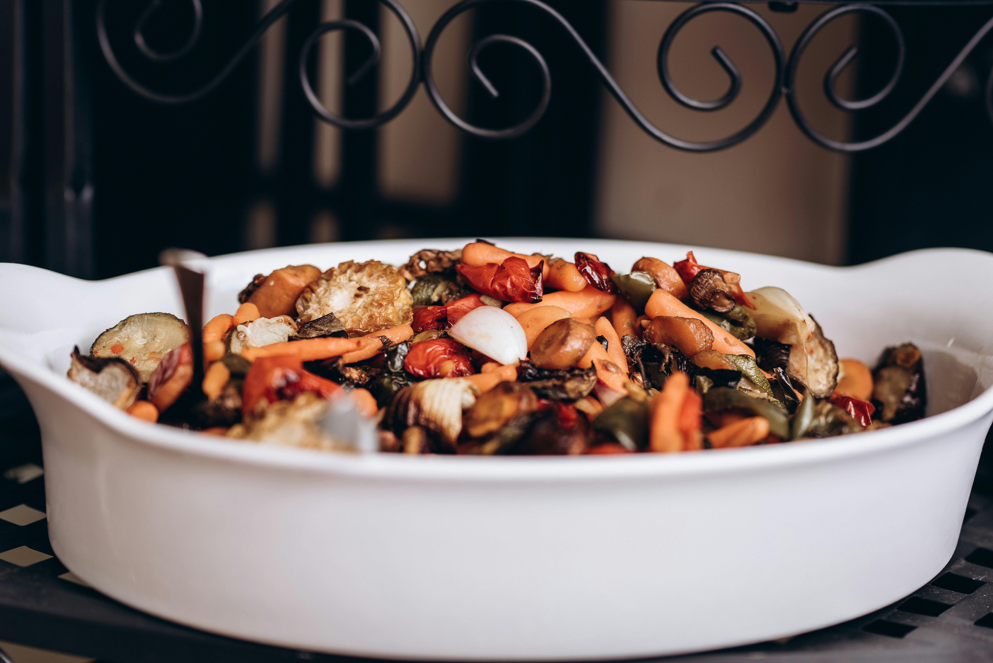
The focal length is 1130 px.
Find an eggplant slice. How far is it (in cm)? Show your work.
Location: (142, 340)
Edge pixels: (89, 352), (189, 329)
Size in pixels = sqrt((189 - 89)**2 + (352 - 329)**2) = 103 px
Physical size ~ 4.0 cm
Distance = focal length * physical size / size in pixels = 1130 * 4.0 / 103 = 43.9 cm
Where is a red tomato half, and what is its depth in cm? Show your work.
Location: (438, 359)
Edge pixels: (404, 358), (471, 362)
Size in pixels = sqrt((471 - 404)**2 + (362 - 358)**2) = 67 px
Physical size ~ 2.5 cm
Distance = focal length * physical size / size in pixels = 1130 * 2.5 / 67 = 42.2 cm
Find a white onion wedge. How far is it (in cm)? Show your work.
Location: (491, 335)
Edge pixels: (459, 321), (526, 348)
Size in pixels = sqrt((526 - 459)**2 + (348 - 321)**2) = 72 px
Physical size ~ 2.7 cm
Distance = focal length * physical size / size in pixels = 1130 * 2.7 / 72 = 42.4 cm
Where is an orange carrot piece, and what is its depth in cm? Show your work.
Location: (311, 348)
Edge pixels: (241, 353), (381, 342)
Size in pixels = sqrt((381 - 241)**2 + (353 - 342)**2) = 140 px
Physical size ~ 5.1 cm
Distance = focal length * physical size / size in pixels = 1130 * 5.1 / 140 = 41.2 cm
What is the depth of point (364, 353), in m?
0.43
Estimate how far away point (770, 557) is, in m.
0.33
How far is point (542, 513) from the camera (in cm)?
31.6
